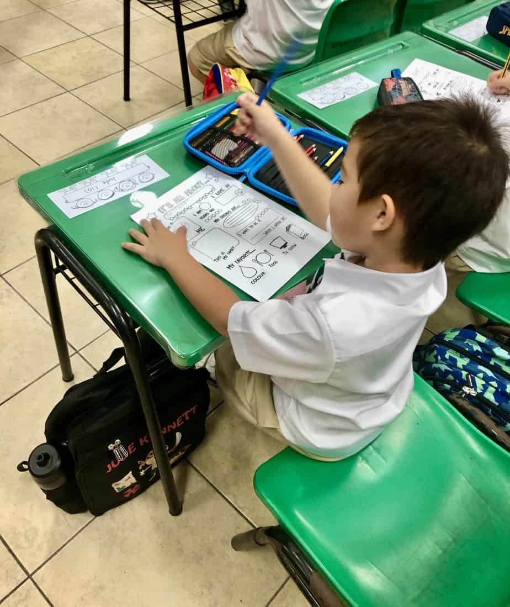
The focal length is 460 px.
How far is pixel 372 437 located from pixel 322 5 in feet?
5.11

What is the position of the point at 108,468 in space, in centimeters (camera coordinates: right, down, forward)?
(-32, 36, 102)

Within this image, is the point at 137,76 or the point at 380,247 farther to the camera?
the point at 137,76

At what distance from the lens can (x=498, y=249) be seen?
3.70 ft

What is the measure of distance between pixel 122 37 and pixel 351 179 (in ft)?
9.12

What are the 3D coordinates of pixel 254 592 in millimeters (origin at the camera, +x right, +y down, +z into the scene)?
(-2, 695, 1119)

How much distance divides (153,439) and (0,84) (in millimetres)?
2347

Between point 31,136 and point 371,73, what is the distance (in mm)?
1626

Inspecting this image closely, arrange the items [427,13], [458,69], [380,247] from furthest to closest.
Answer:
[427,13] → [458,69] → [380,247]

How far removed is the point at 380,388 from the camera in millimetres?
732

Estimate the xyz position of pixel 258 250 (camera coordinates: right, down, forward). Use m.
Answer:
(0.01, -0.09, 0.82)

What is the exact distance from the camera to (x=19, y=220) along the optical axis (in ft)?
6.03

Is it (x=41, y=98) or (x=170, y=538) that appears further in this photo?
(x=41, y=98)

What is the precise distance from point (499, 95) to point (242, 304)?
3.38 feet

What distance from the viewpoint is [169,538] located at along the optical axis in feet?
3.85

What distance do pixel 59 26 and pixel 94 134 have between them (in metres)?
1.20

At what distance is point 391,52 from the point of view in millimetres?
1412

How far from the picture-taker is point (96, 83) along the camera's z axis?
2.51 metres

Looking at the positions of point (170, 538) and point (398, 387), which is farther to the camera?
point (170, 538)

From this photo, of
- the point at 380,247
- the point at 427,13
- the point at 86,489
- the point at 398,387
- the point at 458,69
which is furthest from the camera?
the point at 427,13

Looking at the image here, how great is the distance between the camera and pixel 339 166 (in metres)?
0.95

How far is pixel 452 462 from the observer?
0.84 m

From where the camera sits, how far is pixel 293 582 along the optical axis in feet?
3.73
